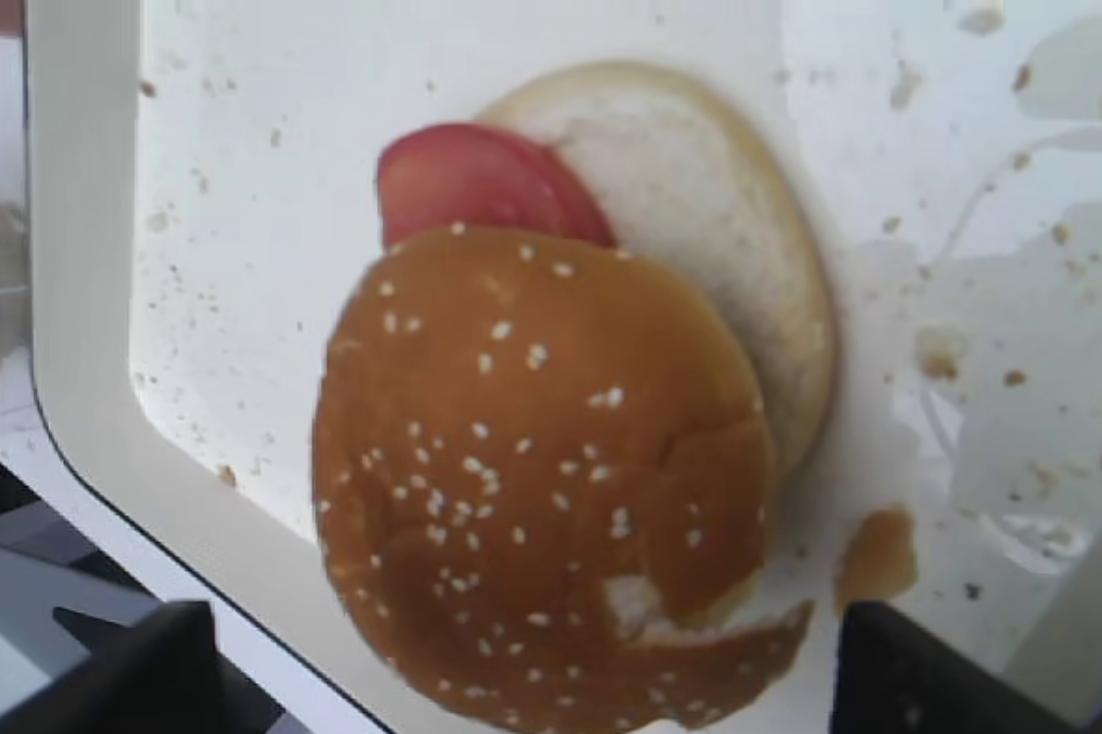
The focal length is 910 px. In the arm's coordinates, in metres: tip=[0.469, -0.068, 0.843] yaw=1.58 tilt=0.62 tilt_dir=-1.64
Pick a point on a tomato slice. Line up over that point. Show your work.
Tomato slice: pixel (469, 182)
Where the gripper would land: (587, 623)
Offset right in the image ≈ -0.042 m
Offset up in the image ≈ 0.057 m
Image right, in the arm's axes = (cos(yaw), sin(yaw)) = (cos(1.58), sin(1.58)) = (-0.009, 1.000)
Image up, in the arm's axes = (-sin(yaw), cos(yaw)) = (-1.000, -0.009)
Move = offset right × image right + offset up × image up = -0.042 × (-0.009, 1.000) + 0.057 × (-1.000, -0.009) = (-0.057, -0.043) m
Target = tip + move = (0.469, -0.068) + (-0.057, -0.043) = (0.412, -0.111) m
Length of the move = √((-0.057)² + (-0.043)²) = 0.071 m
Already lined up (within 0.02 m)? 0.071 ≥ 0.02, so no
